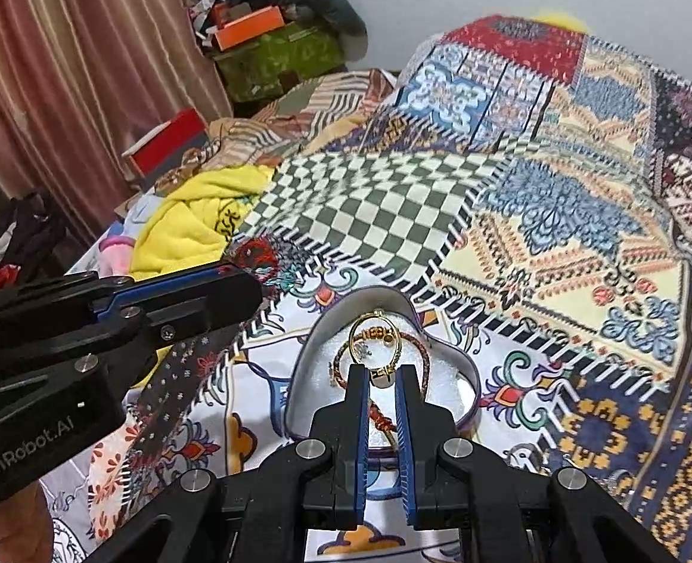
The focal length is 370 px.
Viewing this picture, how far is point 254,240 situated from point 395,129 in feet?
0.905

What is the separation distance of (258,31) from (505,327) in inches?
59.83

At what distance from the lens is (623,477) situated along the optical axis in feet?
0.451

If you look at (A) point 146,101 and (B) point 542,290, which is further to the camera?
(A) point 146,101

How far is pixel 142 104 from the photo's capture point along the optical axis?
1.434 meters

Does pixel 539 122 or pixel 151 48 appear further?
pixel 151 48

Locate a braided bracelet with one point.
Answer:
(421,361)

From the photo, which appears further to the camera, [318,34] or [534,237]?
[318,34]

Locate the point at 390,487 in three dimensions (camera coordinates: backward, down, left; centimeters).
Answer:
(-17.0, 10.7, -2.1)

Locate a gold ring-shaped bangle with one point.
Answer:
[375, 344]

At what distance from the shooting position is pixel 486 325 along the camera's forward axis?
0.702 ft

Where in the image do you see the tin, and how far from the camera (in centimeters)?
[462, 367], 18.0 centimeters

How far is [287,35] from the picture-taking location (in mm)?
1290

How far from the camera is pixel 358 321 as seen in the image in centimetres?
21.1

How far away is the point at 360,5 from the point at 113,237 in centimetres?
142.5

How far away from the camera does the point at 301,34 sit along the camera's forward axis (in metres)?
1.336

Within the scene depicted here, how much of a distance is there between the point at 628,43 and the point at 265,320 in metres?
1.405

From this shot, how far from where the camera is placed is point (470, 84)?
49.0 centimetres

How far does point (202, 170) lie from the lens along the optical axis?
0.822 meters

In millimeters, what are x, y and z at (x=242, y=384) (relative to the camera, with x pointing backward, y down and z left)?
(-227, 67, 68)
